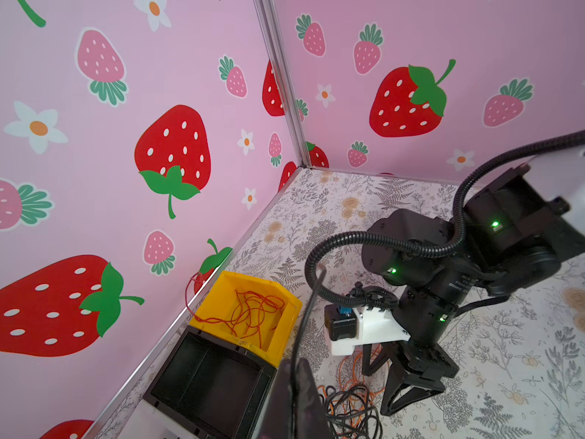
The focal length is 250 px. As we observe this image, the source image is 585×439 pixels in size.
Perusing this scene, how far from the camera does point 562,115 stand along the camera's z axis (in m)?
0.485

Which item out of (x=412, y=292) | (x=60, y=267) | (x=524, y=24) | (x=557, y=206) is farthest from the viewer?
(x=524, y=24)

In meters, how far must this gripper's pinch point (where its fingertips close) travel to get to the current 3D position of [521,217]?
0.224

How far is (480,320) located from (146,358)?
67.7 cm

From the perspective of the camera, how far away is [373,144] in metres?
0.741

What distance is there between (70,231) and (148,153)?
0.595 feet

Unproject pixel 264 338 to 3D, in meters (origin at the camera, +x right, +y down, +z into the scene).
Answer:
(-0.055, 0.221, 0.480)

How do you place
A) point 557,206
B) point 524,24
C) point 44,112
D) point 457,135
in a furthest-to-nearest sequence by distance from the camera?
point 457,135 > point 524,24 > point 44,112 > point 557,206

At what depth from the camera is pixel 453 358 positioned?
0.378 metres

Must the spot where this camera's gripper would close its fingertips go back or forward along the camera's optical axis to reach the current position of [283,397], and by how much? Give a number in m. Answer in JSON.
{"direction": "back", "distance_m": 0.021}

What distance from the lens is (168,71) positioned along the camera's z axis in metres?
0.496

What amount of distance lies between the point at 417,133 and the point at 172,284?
0.712 m

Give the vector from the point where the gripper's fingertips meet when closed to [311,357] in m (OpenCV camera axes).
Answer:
(0.034, 0.181, 0.344)

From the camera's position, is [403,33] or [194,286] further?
[194,286]

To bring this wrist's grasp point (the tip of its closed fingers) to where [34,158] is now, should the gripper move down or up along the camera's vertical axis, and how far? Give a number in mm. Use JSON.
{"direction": "up", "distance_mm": 139}

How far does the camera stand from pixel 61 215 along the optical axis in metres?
0.402

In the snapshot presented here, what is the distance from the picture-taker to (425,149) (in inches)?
26.26

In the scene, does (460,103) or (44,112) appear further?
(460,103)

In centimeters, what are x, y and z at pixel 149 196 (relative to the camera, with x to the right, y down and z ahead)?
(-29.2, -4.2, 50.7)

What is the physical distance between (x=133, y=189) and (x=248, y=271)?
0.297m

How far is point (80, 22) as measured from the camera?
384 mm

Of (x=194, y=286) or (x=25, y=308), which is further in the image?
(x=194, y=286)

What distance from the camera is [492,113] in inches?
21.23

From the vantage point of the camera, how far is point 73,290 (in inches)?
16.85

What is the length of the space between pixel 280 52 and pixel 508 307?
2.468ft

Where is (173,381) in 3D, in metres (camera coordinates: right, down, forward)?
(-0.212, 0.271, 0.430)

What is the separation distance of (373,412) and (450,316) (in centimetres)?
21.0
